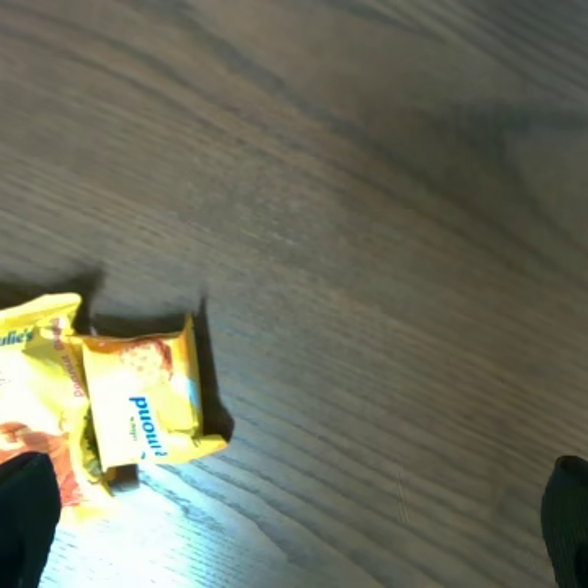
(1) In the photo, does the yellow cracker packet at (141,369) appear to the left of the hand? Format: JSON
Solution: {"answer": true}
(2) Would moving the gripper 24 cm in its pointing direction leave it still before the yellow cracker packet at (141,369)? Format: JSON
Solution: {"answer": false}
